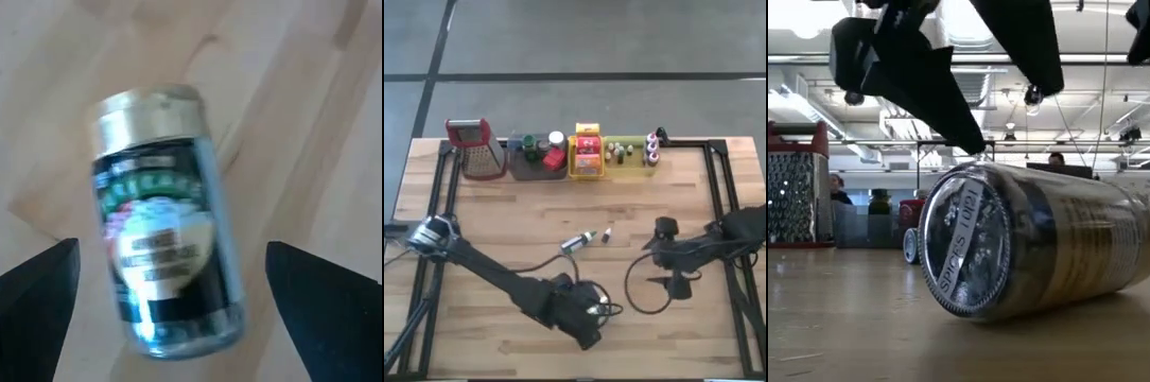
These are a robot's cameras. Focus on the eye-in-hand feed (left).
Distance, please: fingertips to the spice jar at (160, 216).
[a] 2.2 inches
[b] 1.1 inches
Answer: [b] 1.1 inches
